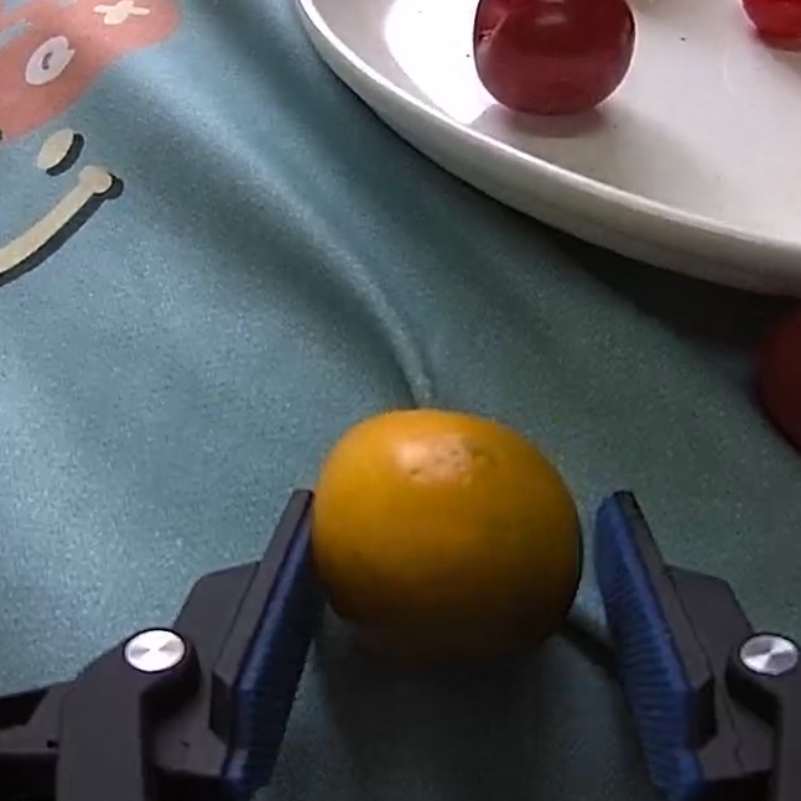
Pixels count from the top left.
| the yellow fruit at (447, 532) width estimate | 3.7cm |
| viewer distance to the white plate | 18.0cm |
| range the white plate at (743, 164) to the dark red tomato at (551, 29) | 6.0cm |
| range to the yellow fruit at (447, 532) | 9.3cm |
